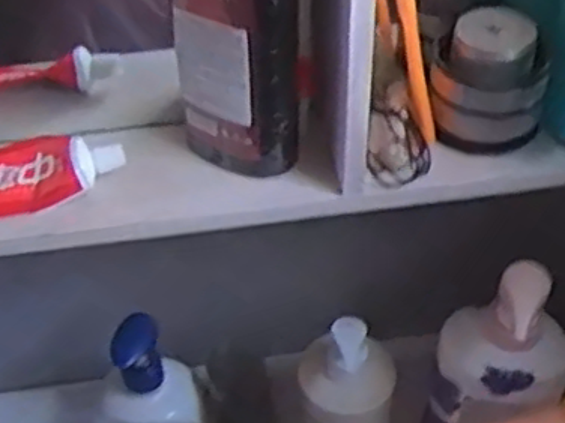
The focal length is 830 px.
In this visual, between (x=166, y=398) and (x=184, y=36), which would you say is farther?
(x=166, y=398)

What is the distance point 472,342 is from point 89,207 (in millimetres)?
262

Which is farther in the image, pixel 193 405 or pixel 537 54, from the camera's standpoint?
pixel 193 405

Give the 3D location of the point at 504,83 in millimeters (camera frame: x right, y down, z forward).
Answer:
(128, -74, 489)

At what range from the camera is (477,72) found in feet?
1.606

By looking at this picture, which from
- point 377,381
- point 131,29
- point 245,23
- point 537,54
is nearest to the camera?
point 245,23

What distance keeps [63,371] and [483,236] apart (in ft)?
1.242

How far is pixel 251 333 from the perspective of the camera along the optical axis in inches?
27.95

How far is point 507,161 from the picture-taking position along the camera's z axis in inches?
20.21

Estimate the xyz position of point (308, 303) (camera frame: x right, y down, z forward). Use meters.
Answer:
(0.022, 0.078, 0.706)

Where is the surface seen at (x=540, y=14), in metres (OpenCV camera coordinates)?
(0.149, -0.115, 0.491)

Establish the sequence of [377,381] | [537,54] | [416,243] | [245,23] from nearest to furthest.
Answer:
[245,23] → [537,54] → [377,381] → [416,243]

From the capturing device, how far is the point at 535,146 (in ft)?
1.697

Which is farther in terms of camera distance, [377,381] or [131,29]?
[131,29]

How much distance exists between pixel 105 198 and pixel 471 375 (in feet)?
0.851

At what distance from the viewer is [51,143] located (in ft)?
1.614

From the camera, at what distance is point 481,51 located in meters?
0.484

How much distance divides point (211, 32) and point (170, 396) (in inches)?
12.19

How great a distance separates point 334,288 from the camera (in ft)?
2.300

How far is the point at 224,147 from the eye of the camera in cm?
49.3

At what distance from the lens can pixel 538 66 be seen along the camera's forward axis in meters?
0.484

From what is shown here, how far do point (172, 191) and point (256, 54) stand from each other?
0.107 meters

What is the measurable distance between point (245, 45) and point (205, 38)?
2.4 centimetres
